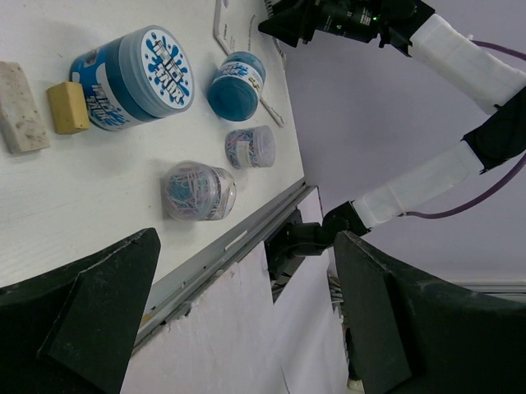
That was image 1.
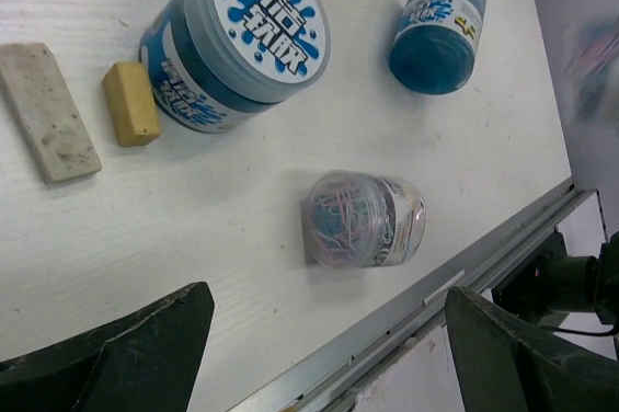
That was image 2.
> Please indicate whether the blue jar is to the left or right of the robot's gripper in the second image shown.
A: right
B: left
A
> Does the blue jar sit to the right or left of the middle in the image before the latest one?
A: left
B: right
A
